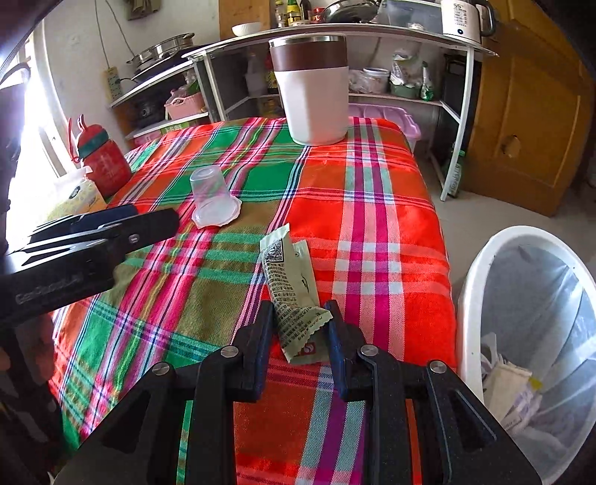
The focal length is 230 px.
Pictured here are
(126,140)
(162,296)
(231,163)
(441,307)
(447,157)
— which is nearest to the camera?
(441,307)

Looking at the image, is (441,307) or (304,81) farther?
(304,81)

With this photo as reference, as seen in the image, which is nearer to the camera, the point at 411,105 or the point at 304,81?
the point at 304,81

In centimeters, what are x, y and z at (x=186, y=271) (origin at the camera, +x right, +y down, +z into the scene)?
(-8.1, 1.5, 15.6)

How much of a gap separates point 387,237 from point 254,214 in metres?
0.10

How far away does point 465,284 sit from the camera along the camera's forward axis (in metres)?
0.12

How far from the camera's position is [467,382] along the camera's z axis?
0.264 feet

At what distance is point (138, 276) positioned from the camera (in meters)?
0.16

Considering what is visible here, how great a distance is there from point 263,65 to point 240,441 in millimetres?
1258

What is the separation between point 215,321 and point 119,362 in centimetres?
8.7

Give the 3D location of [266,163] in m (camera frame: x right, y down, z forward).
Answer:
(-0.033, -0.095, 0.236)

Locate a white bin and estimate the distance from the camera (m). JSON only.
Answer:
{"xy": [473, 283], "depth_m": 0.116}

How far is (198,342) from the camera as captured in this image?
12.1cm

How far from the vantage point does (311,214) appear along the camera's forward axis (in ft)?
0.57

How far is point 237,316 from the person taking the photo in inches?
5.05

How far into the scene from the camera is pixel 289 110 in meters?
0.23

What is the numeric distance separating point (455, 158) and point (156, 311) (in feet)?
3.39

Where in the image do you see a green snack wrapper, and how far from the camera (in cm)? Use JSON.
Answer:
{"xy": [294, 291], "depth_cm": 12.4}

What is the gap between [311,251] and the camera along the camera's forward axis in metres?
0.15
